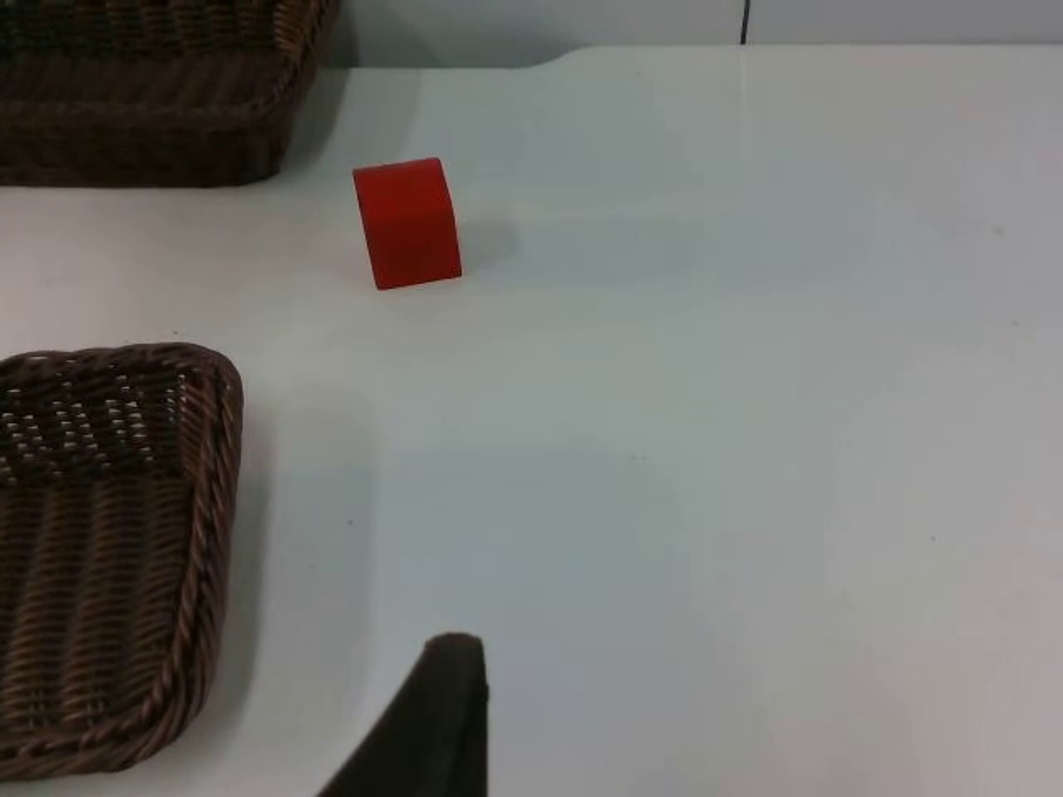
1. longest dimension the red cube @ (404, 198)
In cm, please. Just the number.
6.5
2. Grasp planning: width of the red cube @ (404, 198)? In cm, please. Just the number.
4.6
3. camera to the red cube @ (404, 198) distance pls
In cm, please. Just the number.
53.5
